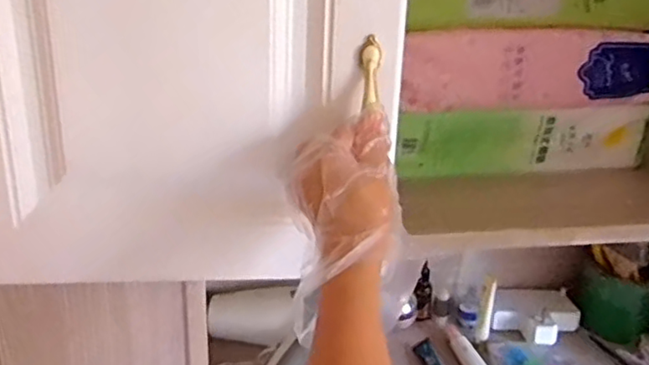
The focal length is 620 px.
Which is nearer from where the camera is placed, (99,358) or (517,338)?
(99,358)

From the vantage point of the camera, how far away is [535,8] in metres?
0.688

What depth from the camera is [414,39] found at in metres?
0.668

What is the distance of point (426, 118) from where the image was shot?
2.269 ft

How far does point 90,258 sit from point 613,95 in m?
0.585

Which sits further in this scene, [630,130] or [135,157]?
[630,130]

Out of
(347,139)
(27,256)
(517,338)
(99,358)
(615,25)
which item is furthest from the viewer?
(517,338)

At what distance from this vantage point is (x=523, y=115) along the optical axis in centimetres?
72.0

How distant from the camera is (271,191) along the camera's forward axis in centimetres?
51.3

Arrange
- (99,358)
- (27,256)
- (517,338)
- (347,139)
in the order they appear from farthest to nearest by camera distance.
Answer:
(517,338)
(99,358)
(27,256)
(347,139)

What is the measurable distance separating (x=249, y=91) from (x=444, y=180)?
0.340m

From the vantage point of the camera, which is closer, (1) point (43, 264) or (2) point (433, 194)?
(1) point (43, 264)

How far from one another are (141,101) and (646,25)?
0.574 meters

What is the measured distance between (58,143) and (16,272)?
12.3cm

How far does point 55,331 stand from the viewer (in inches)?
23.01

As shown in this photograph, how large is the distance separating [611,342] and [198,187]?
2.388 ft

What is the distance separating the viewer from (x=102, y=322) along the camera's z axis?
589 millimetres

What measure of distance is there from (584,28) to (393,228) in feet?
1.318

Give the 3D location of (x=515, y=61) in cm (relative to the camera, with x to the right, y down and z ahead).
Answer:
(20.5, -13.2, 68.8)

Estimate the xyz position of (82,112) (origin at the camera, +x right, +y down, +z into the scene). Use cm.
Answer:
(-19.2, -5.5, 47.8)

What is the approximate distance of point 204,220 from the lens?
20.59 inches

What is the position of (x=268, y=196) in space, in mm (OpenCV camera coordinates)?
(-47, 11, 515)

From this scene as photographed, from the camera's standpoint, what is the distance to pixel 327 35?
0.471m
